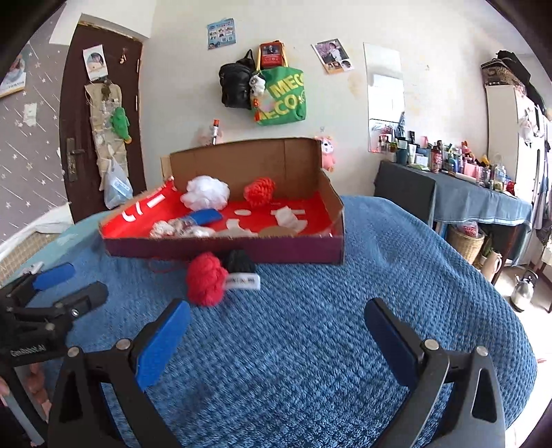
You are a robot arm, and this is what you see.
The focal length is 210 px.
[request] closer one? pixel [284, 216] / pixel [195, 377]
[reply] Pixel [195, 377]
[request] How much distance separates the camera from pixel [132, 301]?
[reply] Approximately 18.6 centimetres
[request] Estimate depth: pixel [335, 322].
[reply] Approximately 16.3 centimetres
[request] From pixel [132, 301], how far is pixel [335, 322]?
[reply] Approximately 20.8 centimetres
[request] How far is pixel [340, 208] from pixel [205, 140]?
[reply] Approximately 136.8 centimetres
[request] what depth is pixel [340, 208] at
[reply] Approximately 21.7 centimetres
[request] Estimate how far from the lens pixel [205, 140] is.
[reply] Approximately 128.4 centimetres
